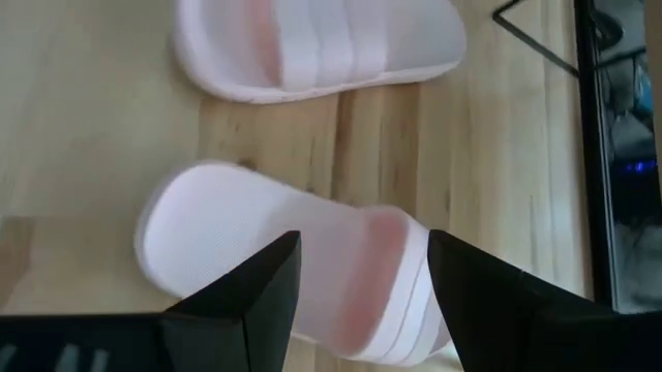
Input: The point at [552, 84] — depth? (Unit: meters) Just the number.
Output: 0.453
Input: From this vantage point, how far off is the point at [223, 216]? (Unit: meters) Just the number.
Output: 0.188
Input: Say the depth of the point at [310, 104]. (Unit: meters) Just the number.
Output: 0.252
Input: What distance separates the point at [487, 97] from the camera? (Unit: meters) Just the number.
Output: 0.370
